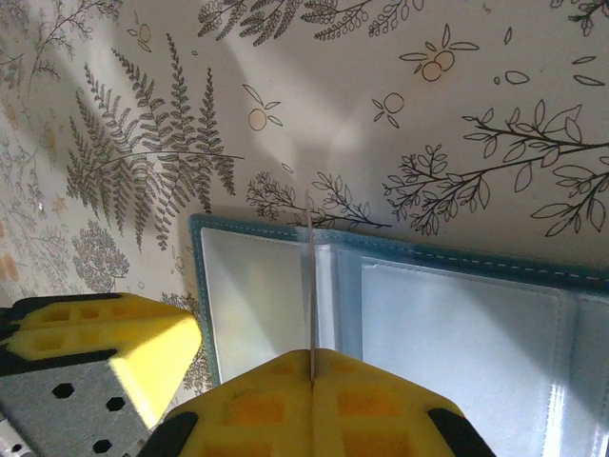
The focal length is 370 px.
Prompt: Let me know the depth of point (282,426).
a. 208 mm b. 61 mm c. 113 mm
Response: b

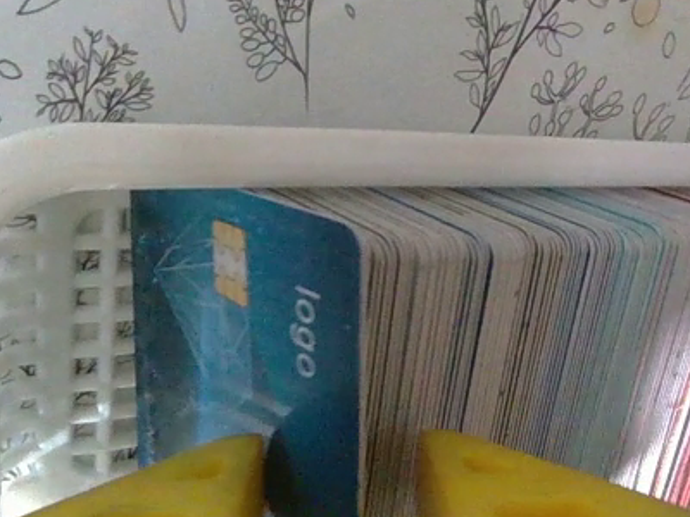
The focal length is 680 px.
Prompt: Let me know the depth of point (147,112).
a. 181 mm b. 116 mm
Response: b

